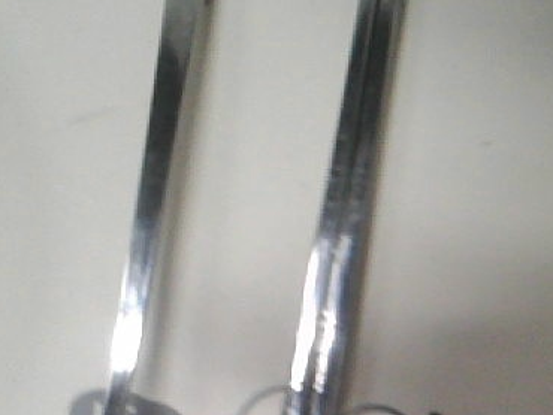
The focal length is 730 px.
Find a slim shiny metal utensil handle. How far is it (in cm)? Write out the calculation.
Location: (334, 272)
Edges: (307, 280), (361, 290)
Apparent span = √((361 − 307)² + (290 − 280)²) = 55 px
Physical span ≈ 1.3 cm
Depth = focal length × physical span ÷ apparent span = 730 × 1.3 ÷ 55 = 17.3 cm
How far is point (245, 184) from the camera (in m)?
0.171
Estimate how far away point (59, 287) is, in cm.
18.1
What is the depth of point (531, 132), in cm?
16.0
